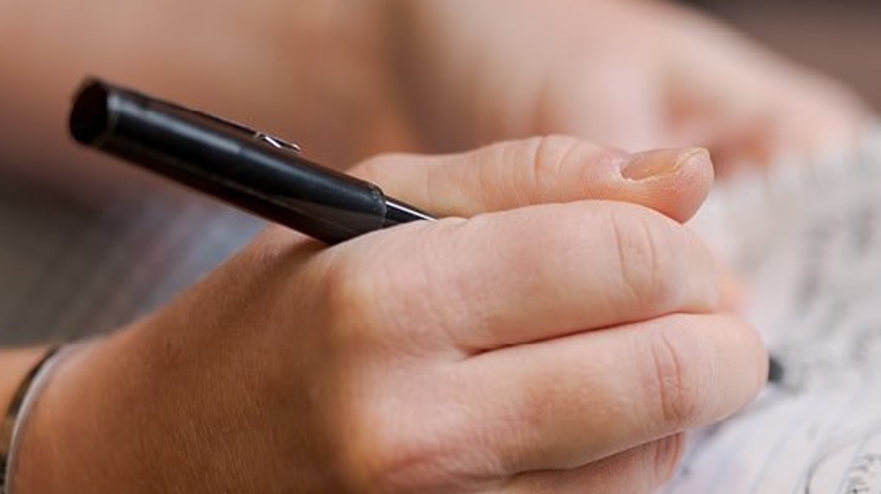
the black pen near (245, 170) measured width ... 0.012m
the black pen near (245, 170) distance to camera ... 0.420m
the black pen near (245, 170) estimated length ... 0.126m
